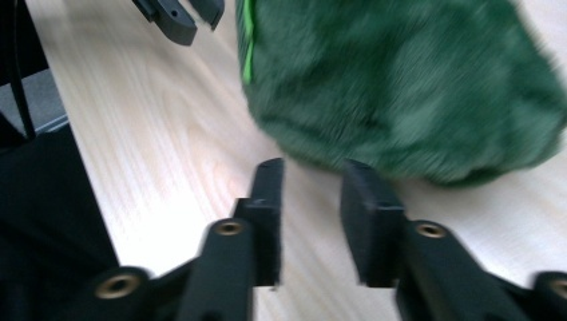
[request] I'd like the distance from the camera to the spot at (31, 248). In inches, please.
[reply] About 10 inches
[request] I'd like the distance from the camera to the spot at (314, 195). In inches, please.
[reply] About 6 inches
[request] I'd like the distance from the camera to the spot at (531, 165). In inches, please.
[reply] About 5 inches
